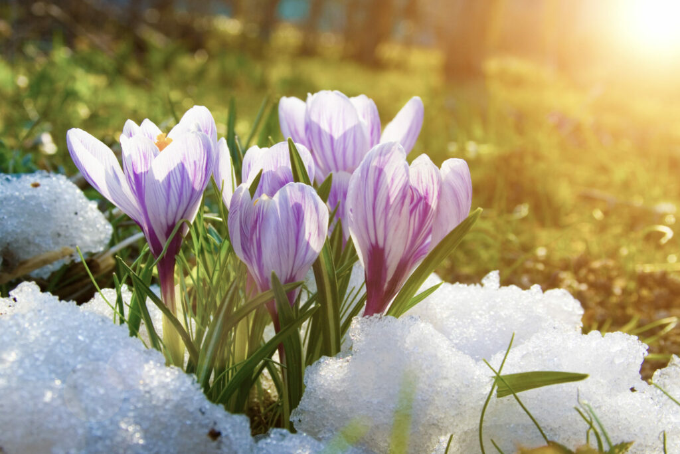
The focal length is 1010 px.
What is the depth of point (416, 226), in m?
0.27
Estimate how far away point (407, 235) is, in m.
0.27
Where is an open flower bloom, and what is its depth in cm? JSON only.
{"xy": [153, 177], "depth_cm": 26.0}
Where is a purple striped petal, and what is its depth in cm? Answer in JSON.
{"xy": [390, 219], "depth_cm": 26.3}
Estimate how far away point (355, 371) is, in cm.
27.1
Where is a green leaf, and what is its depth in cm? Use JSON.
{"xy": [289, 351], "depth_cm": 27.7}
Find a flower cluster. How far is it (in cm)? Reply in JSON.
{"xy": [282, 203], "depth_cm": 25.3}
